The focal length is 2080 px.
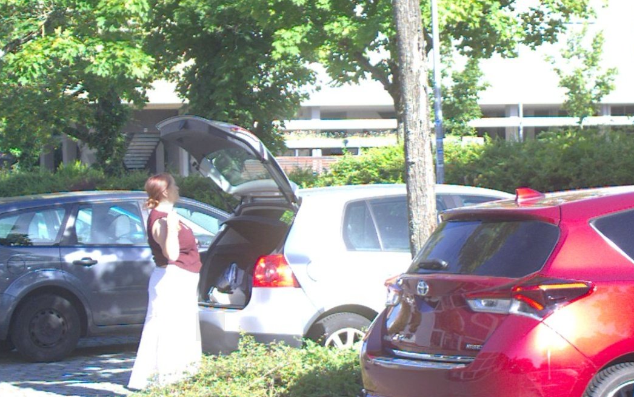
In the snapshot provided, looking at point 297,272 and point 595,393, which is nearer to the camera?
point 595,393

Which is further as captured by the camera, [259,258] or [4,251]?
[4,251]

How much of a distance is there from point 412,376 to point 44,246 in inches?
367

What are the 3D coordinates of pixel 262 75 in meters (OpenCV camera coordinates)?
(-1.05, -2.34, 39.97)

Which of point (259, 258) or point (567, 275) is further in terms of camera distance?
point (259, 258)

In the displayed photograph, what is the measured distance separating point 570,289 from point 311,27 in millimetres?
25164

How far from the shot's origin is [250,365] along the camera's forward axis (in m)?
12.5

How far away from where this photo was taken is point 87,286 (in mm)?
18666

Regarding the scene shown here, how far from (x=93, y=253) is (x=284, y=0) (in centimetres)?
1494

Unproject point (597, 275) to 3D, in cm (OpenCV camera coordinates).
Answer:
(133, 37, 992)

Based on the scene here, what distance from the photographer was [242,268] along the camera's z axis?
15.4m

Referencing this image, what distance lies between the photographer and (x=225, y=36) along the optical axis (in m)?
40.6

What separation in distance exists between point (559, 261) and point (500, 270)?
323 mm

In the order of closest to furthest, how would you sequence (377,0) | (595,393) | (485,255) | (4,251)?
1. (595,393)
2. (485,255)
3. (4,251)
4. (377,0)

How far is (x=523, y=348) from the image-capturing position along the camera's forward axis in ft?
31.9

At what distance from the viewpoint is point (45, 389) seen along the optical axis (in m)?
16.8

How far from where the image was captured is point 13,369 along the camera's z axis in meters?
18.9

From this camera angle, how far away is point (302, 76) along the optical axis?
4149cm

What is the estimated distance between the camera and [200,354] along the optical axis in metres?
14.4

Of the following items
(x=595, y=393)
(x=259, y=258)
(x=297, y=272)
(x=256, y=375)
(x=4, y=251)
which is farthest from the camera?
(x=4, y=251)

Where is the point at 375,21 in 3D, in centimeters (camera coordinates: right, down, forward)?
(94, -282, 3338)

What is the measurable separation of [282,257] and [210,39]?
27.3 m

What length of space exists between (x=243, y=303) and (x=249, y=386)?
8.26ft
